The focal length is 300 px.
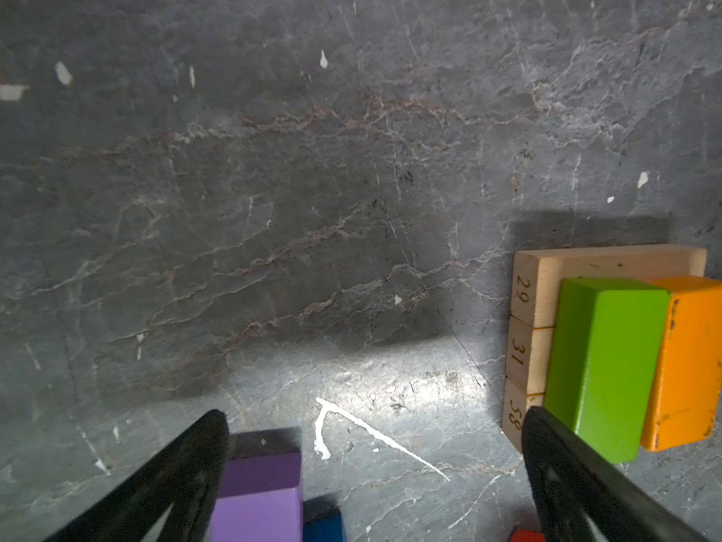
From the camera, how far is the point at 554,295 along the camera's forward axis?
0.349 ft

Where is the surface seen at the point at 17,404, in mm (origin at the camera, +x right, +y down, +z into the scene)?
(-110, 40, 105)

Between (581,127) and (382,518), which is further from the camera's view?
(382,518)

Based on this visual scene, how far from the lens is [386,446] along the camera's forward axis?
0.127 m

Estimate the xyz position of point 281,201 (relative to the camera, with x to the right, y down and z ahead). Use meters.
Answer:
(-0.026, -0.022, 0.102)

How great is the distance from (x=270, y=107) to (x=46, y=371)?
10.7cm

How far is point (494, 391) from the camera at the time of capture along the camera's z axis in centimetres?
12.9

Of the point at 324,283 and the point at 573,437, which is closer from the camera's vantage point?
the point at 573,437

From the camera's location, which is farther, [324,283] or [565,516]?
[324,283]

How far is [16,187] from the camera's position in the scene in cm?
9.2

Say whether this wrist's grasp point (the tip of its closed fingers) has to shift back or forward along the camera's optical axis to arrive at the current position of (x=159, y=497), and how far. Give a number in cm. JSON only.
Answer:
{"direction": "back", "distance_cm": 2.5}

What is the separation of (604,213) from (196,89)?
0.508ft

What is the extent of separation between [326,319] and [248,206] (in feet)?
0.148

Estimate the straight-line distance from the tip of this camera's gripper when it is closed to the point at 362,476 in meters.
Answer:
0.045

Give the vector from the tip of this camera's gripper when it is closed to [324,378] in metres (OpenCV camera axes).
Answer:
(-0.017, -0.009, 0.021)

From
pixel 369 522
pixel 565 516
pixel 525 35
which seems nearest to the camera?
pixel 565 516

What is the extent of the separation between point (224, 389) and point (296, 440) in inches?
1.30

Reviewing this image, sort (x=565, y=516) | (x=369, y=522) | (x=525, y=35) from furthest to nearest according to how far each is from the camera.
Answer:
(x=369, y=522) → (x=525, y=35) → (x=565, y=516)

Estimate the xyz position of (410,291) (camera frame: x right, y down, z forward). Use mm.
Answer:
(19, 7, 114)

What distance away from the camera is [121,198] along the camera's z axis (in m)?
0.096

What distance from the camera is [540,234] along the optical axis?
0.117 m

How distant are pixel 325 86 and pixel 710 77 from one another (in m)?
0.156

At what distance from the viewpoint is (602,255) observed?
10.7 centimetres

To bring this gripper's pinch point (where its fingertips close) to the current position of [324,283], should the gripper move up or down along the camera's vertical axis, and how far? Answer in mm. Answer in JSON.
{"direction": "up", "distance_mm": 43}

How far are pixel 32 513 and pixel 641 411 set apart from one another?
212 millimetres

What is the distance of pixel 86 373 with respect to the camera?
4.15 inches

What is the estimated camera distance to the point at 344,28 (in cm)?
9.4
